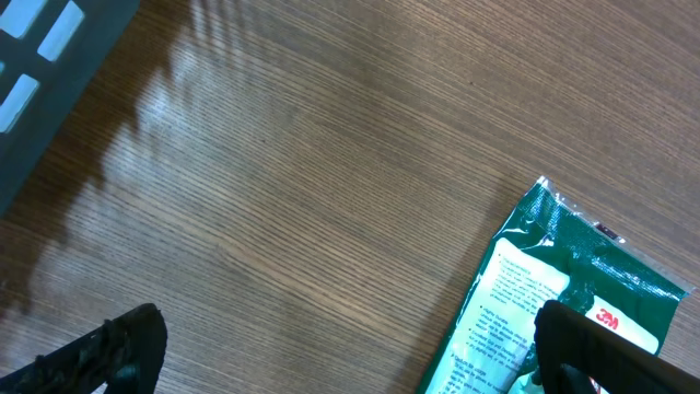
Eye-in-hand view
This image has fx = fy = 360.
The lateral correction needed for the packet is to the right.
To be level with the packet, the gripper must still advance 4.5in.
